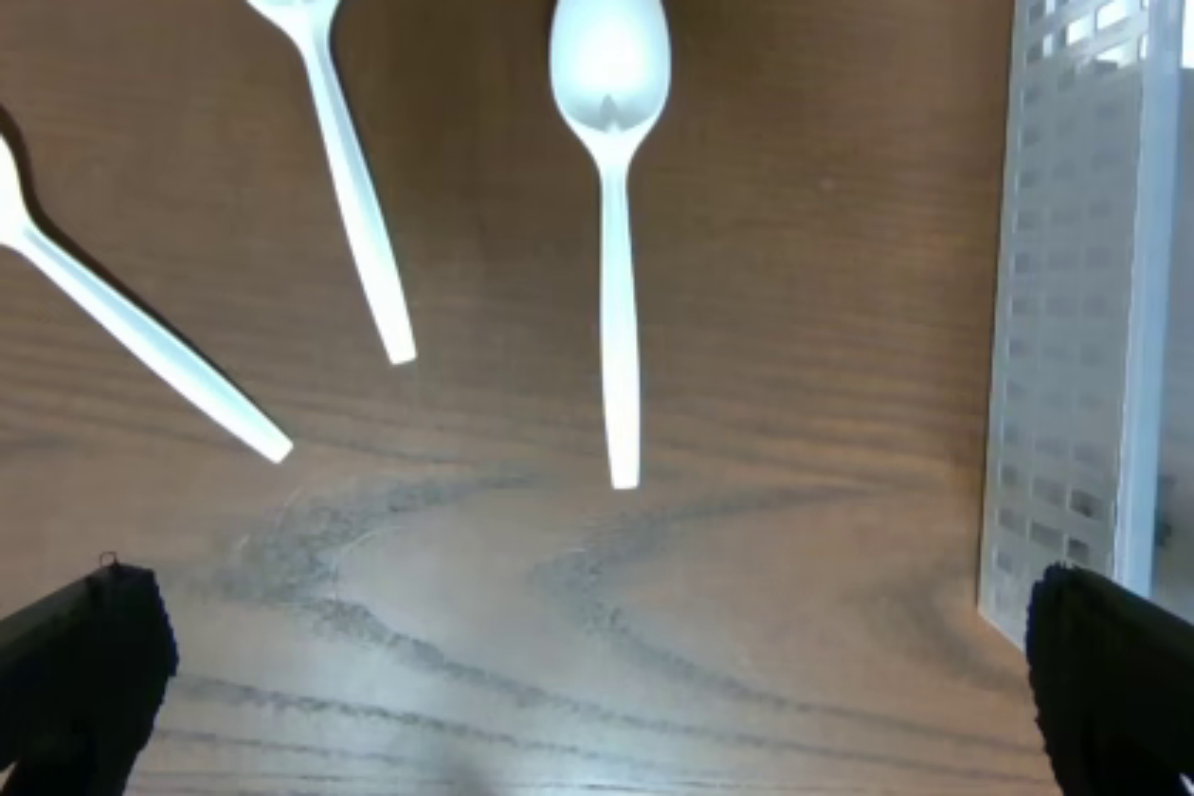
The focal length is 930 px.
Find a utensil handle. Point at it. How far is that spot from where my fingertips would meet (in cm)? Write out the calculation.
Where the fingertips would meet: at (577, 618), depth ≈ 9.5 cm
Utensil handle: at (186, 370), depth ≈ 28.2 cm
Ahead = object depth − fingertip depth = 28.2 − 9.5 = 18.7 cm
Right of the fingertips ≈ -12.2 cm
Down from the fingertips ≈ -1.0 cm
Straight-line distance = √(ahead² + right² + down²) = √(18.7² + (-12.2)² + (-1.0)²) = 22.4 cm
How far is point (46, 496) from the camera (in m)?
0.28
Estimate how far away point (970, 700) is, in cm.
30.9
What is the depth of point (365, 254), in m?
0.29
